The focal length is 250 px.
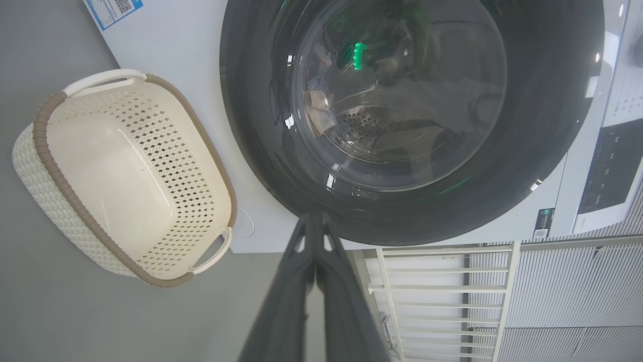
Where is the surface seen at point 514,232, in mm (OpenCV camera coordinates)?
(325, 96, 406)

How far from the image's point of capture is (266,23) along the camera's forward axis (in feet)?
1.01

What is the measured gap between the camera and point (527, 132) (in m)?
0.30

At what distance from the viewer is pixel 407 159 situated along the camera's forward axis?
40.7cm

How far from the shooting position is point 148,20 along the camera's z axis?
0.37 m

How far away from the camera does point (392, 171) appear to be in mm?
415

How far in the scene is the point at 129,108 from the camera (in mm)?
388

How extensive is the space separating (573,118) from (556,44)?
3.51 inches

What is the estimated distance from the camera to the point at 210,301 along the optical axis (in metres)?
0.54

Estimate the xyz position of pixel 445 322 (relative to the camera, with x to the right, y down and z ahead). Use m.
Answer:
(0.854, 1.016, 1.662)

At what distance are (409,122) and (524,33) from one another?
0.561 feet

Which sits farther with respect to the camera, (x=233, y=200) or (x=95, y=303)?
(x=233, y=200)

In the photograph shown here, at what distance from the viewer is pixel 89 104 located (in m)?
0.30

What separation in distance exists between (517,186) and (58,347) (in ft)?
2.14

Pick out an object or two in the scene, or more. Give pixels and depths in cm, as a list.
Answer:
- door (250, 126): 37.4 cm
- white railing (442, 291): 157.1 cm

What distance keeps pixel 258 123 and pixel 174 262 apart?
27.6 centimetres

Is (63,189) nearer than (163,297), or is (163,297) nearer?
(63,189)
